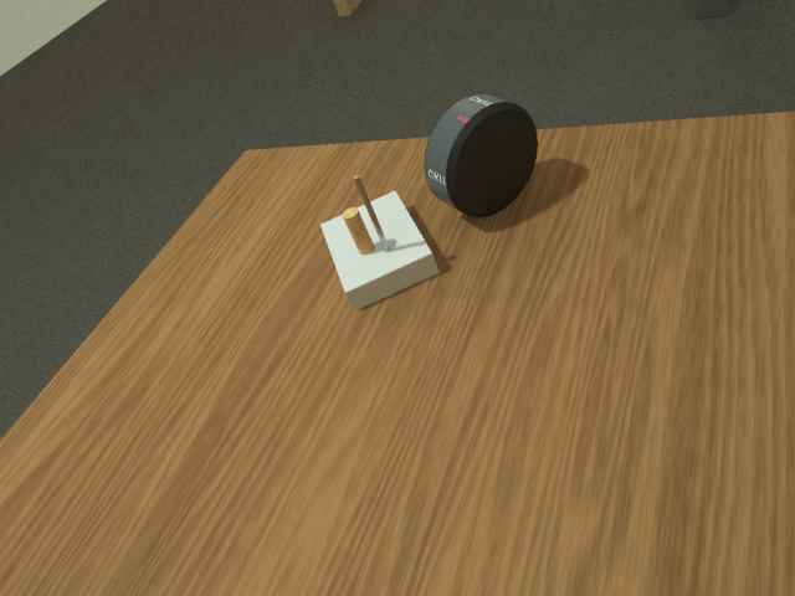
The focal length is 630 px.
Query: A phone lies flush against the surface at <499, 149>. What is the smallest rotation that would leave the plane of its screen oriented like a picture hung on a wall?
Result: ~0 deg
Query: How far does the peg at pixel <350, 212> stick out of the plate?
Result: ~3.5 cm
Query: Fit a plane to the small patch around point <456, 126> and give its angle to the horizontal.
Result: ~24 deg
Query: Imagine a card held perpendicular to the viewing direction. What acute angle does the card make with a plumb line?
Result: ~41 deg
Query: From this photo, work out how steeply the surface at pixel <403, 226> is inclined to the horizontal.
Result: ~0 deg
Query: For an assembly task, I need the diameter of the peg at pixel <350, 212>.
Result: ~1.2 cm
